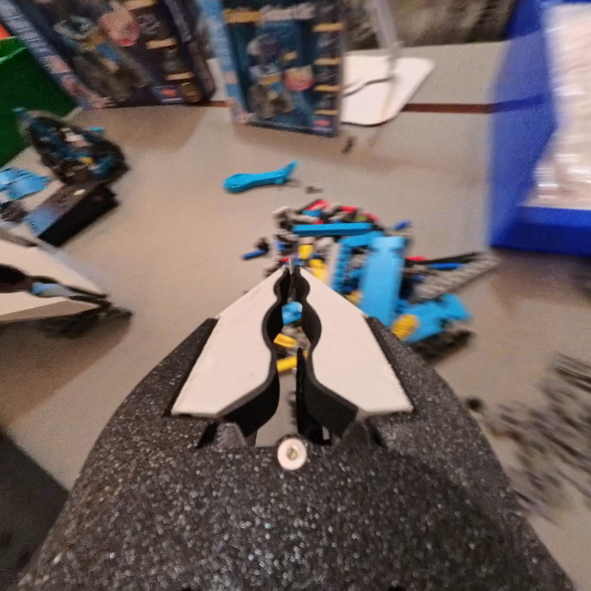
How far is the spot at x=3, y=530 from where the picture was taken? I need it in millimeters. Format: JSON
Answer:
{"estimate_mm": 163}
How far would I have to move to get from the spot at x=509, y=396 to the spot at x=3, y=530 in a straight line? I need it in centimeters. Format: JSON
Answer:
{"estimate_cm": 34.4}
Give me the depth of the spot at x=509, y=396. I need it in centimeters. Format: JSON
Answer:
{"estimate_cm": 16.3}
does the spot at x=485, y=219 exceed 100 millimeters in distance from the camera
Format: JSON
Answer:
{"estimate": true}
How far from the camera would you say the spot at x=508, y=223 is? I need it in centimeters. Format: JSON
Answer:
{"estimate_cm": 16.9}
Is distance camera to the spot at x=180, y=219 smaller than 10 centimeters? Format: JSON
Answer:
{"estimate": false}
